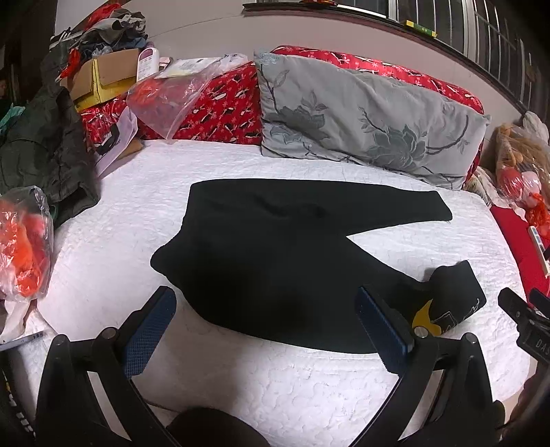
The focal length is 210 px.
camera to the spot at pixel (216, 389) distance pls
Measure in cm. 16.8 cm
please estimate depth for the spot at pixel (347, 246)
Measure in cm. 27.7 cm
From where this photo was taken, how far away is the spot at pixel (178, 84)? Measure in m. 0.517 m
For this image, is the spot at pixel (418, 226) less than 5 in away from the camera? no
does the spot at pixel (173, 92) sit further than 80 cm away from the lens no
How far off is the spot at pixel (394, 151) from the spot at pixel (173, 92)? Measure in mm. 656 mm
